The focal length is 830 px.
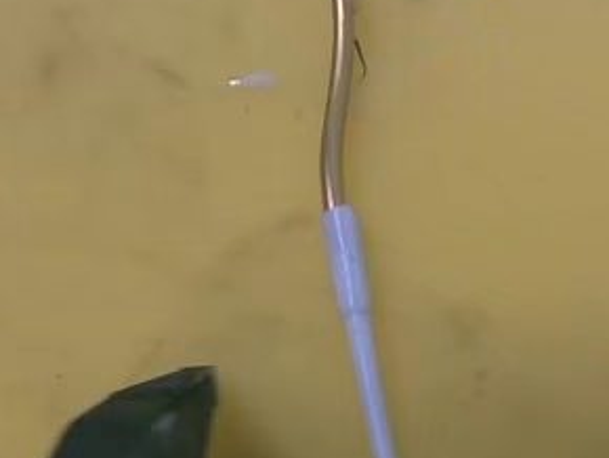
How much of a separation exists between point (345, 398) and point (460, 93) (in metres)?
0.05

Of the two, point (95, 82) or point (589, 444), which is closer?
point (589, 444)

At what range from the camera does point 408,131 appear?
12.4 centimetres

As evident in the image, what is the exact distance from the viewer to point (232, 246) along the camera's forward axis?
0.12 m

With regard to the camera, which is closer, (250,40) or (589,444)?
(589,444)

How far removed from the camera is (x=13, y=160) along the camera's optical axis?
0.423ft

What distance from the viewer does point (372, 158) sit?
12.2 centimetres

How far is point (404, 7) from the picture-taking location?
5.23 inches

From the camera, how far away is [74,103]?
0.13 meters

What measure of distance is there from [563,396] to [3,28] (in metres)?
0.10

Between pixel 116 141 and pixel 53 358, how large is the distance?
0.03 meters

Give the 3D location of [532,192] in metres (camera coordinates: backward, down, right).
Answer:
(-0.118, -0.005, 0.033)

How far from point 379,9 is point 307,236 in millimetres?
40

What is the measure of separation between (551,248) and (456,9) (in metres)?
0.04

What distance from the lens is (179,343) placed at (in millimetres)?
114

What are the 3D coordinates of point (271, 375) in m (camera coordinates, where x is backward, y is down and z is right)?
(-0.110, 0.020, -0.004)

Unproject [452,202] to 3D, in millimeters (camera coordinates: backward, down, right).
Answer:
(-118, -4, 21)

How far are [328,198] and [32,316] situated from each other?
0.04 metres

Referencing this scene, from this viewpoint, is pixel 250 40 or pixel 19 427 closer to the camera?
pixel 19 427

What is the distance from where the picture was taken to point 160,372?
0.11 meters

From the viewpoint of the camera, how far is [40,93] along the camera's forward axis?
13.4cm
